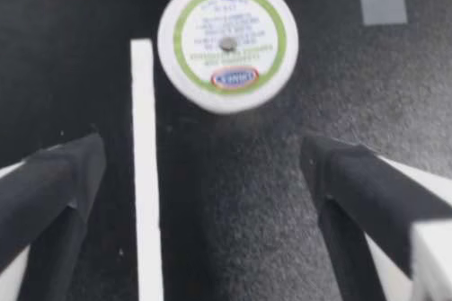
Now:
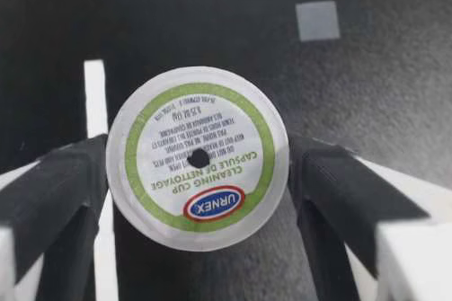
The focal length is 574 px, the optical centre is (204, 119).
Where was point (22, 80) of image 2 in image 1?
[64, 58]
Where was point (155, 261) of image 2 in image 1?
[202, 259]
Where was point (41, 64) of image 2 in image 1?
[85, 41]
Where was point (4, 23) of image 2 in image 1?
out of view
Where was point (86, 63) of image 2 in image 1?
[133, 42]
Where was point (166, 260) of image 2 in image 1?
[214, 257]
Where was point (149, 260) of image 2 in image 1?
[196, 257]
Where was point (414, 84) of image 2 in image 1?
out of view
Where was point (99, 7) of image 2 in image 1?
out of view
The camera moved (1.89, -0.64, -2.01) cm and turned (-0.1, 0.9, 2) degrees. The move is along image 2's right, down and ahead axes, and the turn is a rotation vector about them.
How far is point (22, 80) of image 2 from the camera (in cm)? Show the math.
Same point in image 1: (64, 58)
Lens distortion: small
With the camera's turn undone = (64, 58) rotated by (0.1, -0.9, -2) degrees = (52, 62)
Parallax in x = 52 - 22 = 30 px
Pixels from centre = 52 - 204 = -152 px
Depth = (focal length × move right - pixels from centre × move ahead) / parallax = (574 × 1.89 - (-152) × (-2.01)) / 30 = (1084.86 - 305.52) / 30 = 779.34 / 30 = 26.0 cm
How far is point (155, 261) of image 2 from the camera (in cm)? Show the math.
Same point in image 1: (202, 259)
Lens distortion: small
With the camera's turn undone = (202, 259) rotated by (0.1, -0.9, -2) degrees = (198, 258)
Parallax in x = 198 - 155 = 43 px
Pixels from centre = 198 - 204 = -6 px
Depth = (focal length × move right - pixels from centre × move ahead) / parallax = (574 × 1.89 - (-6) × (-2.01)) / 43 = (1084.86 - 12.06) / 43 = 1072.8 / 43 = 24.9 cm
